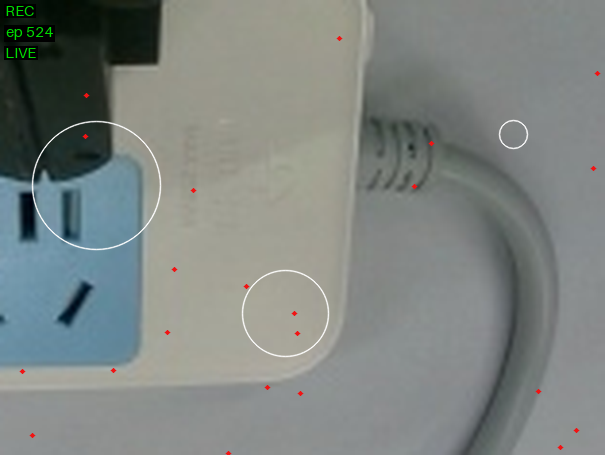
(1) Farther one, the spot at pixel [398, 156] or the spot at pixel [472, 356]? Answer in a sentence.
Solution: Seen from the camera, of the spot at pixel [398, 156] and the spot at pixel [472, 356] the further one is the spot at pixel [472, 356].
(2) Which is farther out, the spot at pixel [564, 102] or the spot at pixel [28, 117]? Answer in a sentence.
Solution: Between the spot at pixel [28, 117] and the spot at pixel [564, 102], the one that lies farther from the camera is the spot at pixel [564, 102].
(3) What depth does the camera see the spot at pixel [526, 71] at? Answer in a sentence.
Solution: The scene depth at the spot at pixel [526, 71] is 16.5 cm.
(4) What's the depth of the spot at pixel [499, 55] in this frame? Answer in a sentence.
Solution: The spot at pixel [499, 55] sits 16.3 cm from the camera.
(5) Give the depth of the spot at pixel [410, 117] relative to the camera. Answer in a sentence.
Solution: Looking through the camera, the spot at pixel [410, 117] is about 16.2 cm away.
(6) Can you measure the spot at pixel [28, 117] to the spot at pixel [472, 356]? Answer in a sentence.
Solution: Measured in 3D, the distance from the spot at pixel [28, 117] to the spot at pixel [472, 356] is 12.2 cm.
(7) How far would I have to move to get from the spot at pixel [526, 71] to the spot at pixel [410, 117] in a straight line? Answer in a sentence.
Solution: The distance separating the spot at pixel [526, 71] and the spot at pixel [410, 117] is roughly 2.3 cm.
